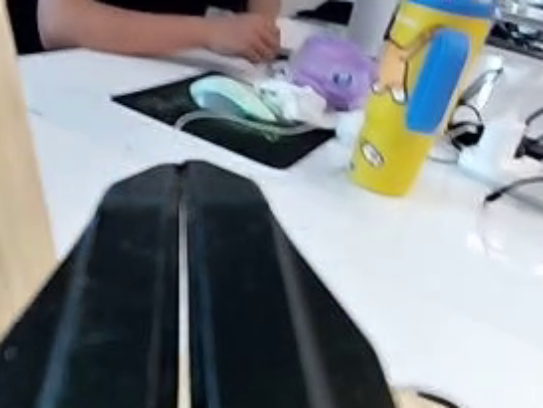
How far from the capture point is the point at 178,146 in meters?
0.650

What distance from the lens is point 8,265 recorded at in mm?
122

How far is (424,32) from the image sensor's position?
0.580 metres

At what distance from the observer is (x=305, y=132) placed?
78.6cm

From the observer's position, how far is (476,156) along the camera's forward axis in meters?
0.776

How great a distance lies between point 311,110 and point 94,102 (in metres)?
0.278

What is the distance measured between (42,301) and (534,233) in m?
0.655

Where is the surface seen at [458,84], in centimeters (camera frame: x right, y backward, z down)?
(16.4, -57.4, -10.8)

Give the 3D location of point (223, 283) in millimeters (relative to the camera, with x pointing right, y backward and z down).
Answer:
(-5, -67, 9)

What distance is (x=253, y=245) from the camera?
7.2 centimetres

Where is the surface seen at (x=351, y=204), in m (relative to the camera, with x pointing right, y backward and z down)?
(0.075, -0.615, -0.001)

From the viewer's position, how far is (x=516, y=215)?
68.6 centimetres

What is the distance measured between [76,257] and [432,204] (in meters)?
0.623

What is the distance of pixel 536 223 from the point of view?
2.238 feet

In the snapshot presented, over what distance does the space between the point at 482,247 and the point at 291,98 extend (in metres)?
0.304

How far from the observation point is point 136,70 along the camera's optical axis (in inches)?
34.85
